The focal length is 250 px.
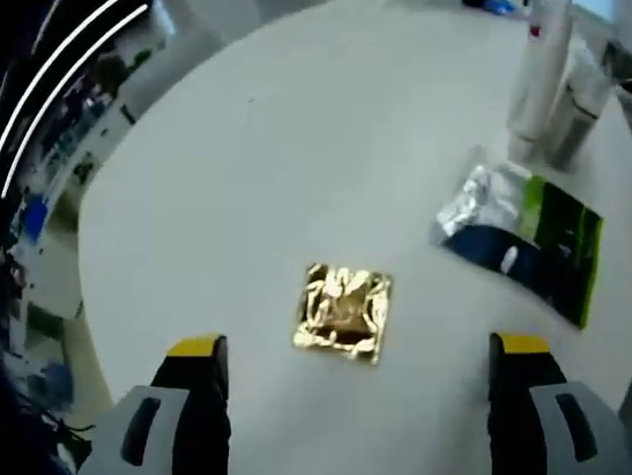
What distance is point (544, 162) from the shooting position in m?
0.157

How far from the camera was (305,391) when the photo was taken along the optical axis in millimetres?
148

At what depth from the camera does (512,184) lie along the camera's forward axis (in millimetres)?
160

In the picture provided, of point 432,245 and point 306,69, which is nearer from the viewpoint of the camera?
point 432,245

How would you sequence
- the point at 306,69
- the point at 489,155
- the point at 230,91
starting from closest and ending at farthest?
the point at 489,155, the point at 306,69, the point at 230,91

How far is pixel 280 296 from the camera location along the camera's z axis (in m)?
0.184

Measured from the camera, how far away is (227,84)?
1.383ft

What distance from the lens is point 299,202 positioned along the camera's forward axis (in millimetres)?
217

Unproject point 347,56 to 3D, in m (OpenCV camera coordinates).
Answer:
(0.043, -0.315, 0.340)

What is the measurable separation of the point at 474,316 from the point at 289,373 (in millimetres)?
135

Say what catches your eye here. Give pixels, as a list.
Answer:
- floor [91,378]

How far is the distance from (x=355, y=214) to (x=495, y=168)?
0.456 ft

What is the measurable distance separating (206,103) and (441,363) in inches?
21.27

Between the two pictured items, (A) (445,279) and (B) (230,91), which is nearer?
(A) (445,279)

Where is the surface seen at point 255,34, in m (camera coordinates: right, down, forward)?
(-0.251, -0.724, 0.640)

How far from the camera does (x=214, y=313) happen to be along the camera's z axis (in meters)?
0.195

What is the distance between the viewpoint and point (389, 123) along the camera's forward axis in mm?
232

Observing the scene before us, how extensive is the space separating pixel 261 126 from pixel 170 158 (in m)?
0.182
